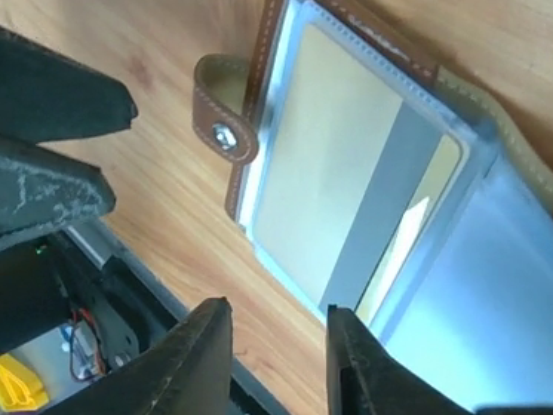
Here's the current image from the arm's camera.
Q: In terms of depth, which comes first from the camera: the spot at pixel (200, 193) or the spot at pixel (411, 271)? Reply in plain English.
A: It looks like the spot at pixel (411, 271) is nearer.
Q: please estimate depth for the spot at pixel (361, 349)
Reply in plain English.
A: Roughly 10.5 centimeters.
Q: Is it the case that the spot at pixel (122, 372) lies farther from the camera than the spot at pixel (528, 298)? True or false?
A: False.
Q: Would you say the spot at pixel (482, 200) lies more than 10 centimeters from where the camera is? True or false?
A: True.
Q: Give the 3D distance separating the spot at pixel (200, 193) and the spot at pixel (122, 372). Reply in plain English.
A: They're about 16.6 centimeters apart.
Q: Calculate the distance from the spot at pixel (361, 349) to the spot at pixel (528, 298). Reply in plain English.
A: Just about 5.2 centimeters.
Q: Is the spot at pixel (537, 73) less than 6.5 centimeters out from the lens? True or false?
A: False.
